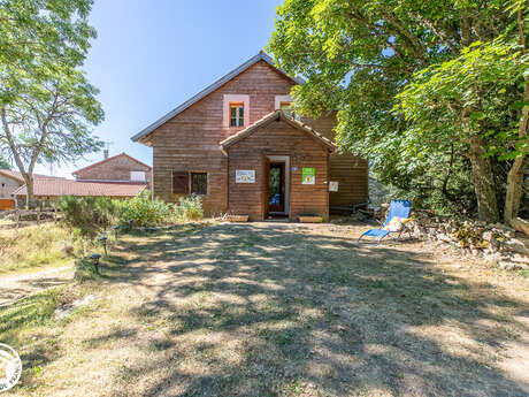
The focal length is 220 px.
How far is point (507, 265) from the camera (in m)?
3.799
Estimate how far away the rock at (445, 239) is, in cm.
514.1
